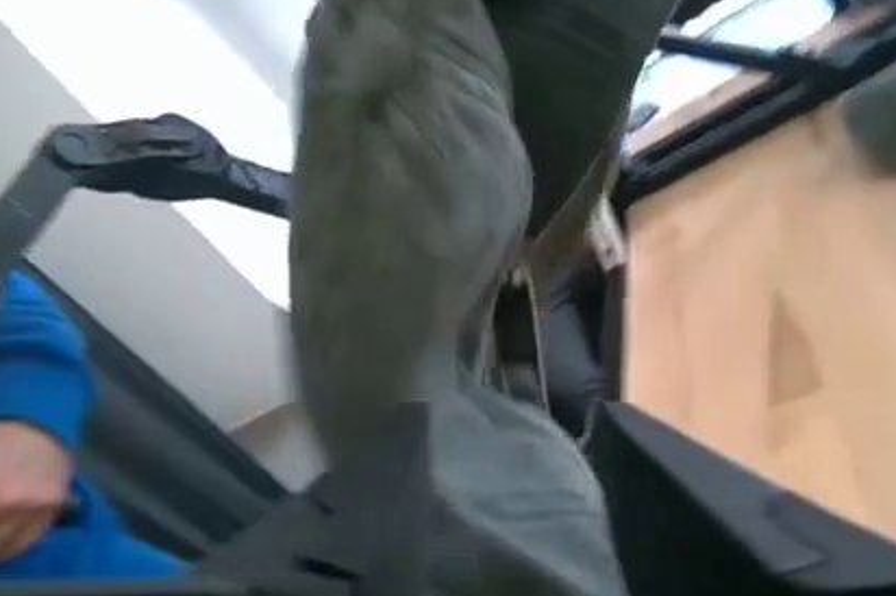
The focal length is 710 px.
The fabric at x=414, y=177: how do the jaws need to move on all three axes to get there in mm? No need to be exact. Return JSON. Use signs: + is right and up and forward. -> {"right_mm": -19, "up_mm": 31, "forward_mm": 45}
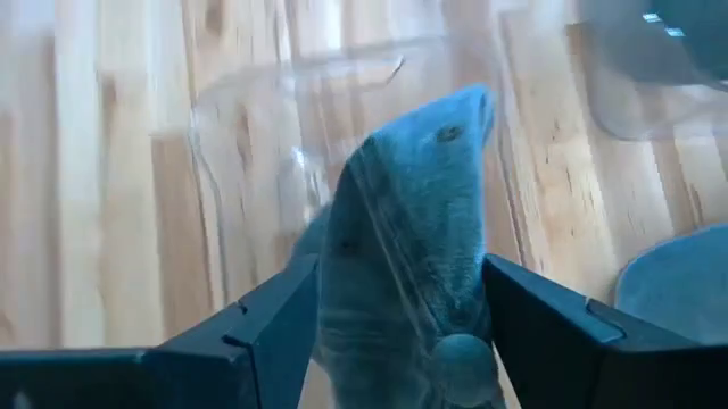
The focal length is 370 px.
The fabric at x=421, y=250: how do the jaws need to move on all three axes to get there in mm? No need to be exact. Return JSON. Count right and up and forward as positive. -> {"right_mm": 5, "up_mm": 6, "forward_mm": 0}
